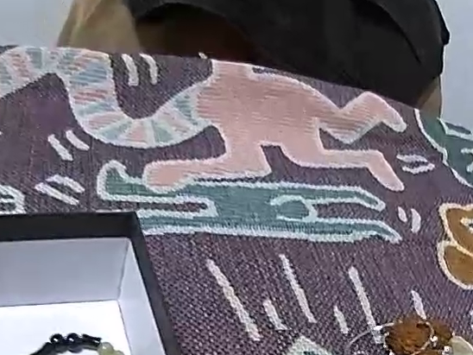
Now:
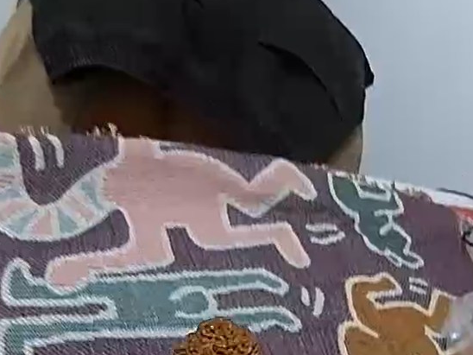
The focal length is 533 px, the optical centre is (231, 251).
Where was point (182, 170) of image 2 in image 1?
[275, 93]
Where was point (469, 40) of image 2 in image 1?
out of view
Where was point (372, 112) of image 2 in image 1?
[442, 84]
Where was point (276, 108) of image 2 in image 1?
[358, 54]
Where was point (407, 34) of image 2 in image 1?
out of view
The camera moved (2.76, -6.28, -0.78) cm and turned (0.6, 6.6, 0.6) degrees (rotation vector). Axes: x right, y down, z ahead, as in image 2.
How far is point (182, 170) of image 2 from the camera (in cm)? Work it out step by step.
Same point in image 1: (275, 93)
Lens distortion: too large to triangulate
Estimated depth ≈ 46.0 cm
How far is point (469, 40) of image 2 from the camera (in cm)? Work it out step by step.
Same point in image 1: out of view, so can't triangulate
Estimated depth ≈ 105.5 cm
